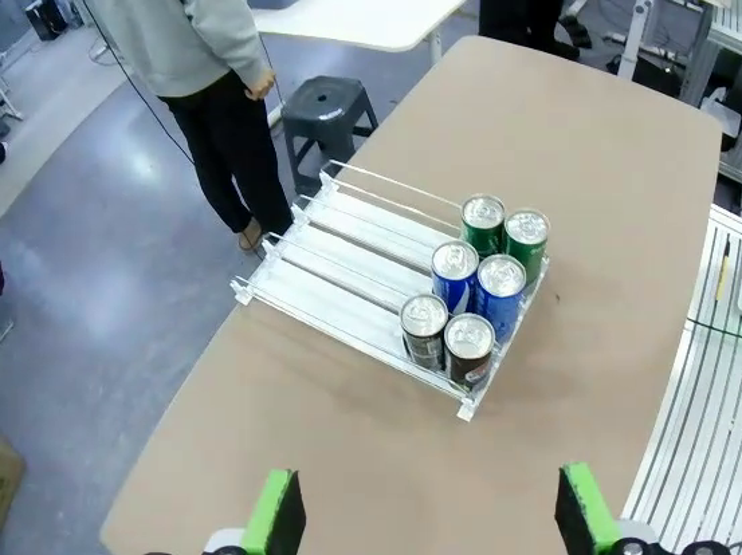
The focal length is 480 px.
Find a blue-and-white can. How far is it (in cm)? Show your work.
Pixel: (454, 258)
Edges: (432, 277), (475, 277)
Span in the image = 475 - 432 = 43 px
Physical span ≈ 4.6 cm
Depth = focal length · physical span / span in the image = 480 · 4.6 / 43 = 51.3 cm
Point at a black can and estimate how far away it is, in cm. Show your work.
Pixel: (470, 335)
Edges: (447, 351), (491, 351)
Span in the image = 491 - 447 = 44 px
Physical span ≈ 4.6 cm
Depth = focal length · physical span / span in the image = 480 · 4.6 / 44 = 50.2 cm
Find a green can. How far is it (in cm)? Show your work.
Pixel: (526, 227)
Edges: (505, 246), (545, 246)
Span in the image = 545 - 505 = 40 px
Physical span ≈ 4.6 cm
Depth = focal length · physical span / span in the image = 480 · 4.6 / 40 = 55.2 cm
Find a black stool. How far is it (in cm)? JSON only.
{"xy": [324, 113], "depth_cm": 152.9}
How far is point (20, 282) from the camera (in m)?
1.84
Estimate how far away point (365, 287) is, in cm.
66.7
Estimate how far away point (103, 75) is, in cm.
266.4
